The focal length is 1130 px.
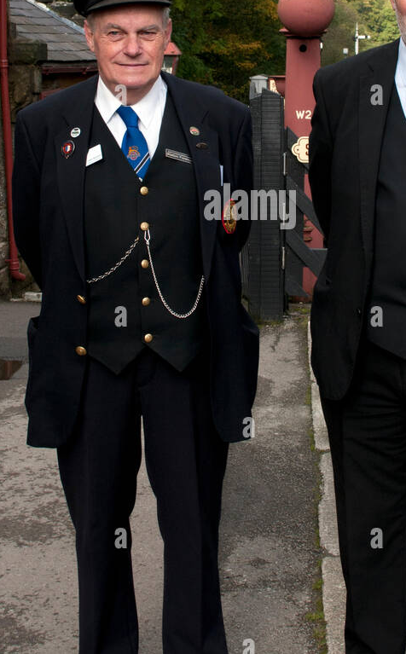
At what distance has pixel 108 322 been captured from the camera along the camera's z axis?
3118mm

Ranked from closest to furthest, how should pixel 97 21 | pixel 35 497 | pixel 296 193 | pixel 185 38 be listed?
pixel 97 21 → pixel 35 497 → pixel 296 193 → pixel 185 38

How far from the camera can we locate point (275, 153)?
25.8ft

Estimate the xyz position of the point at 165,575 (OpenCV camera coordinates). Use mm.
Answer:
(-105, 707, 3285)

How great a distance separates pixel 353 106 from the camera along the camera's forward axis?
10.2ft

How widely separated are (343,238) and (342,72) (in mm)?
476

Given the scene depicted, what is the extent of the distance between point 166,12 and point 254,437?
3.01 meters

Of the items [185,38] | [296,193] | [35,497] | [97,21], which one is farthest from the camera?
[185,38]

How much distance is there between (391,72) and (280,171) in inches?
191

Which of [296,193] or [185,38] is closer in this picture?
[296,193]

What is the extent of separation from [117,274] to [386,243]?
2.42ft

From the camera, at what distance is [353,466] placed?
323 cm

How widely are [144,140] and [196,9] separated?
30707 millimetres

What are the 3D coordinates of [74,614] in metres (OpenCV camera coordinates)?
(-0.43, 0.97, 3.90)

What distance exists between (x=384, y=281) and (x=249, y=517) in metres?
1.96

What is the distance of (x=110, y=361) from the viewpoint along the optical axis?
3.10 m

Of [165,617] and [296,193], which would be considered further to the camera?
[296,193]

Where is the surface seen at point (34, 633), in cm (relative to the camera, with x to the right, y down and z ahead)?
(-55, 100, 379)

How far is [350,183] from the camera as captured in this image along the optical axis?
3063 mm

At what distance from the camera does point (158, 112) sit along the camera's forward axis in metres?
3.13

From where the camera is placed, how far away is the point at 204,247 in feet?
10.1

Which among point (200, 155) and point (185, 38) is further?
point (185, 38)

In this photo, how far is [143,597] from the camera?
159 inches
